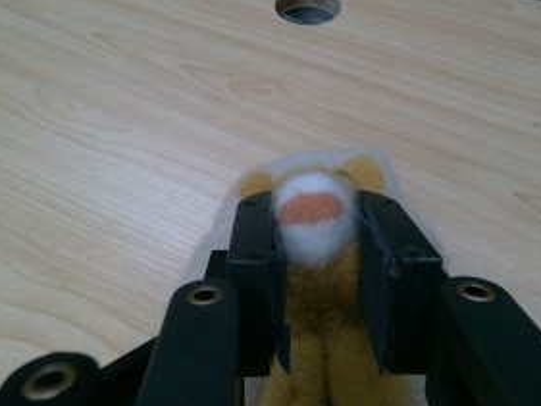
**Question:** What's the camera depth reading for the point at column 412, row 356 (millimeters)? Reply in plain English.
**Answer:** From the viewpoint of this photo, the point at column 412, row 356 is 79 mm away.

**Question:** Is the distance from the camera to the point at column 126, row 314 greater than the distance to the point at column 230, row 127?
**Answer:** no

**Question:** Please tell me the depth of the point at column 461, row 147 as seen from the camera. In millimeters, please. Reply in plain English.
**Answer:** Along the camera's viewing axis, the point at column 461, row 147 is 244 mm out.

**Question:** The point at column 216, row 324 vs the point at column 282, row 124: is the first one nearer the camera?
**Answer:** yes

**Question:** How far from the camera would you say the point at column 461, row 295 is (millimeters)? Reply in plain English.
**Answer:** In camera coordinates, the point at column 461, row 295 has a depth of 68 mm.

**Question:** Determine the distance from the point at column 412, row 356 to the point at column 126, row 314. In millimeters, please. Reply in plain English.
**Answer:** The straight-line distance between the point at column 412, row 356 and the point at column 126, row 314 is 148 mm.

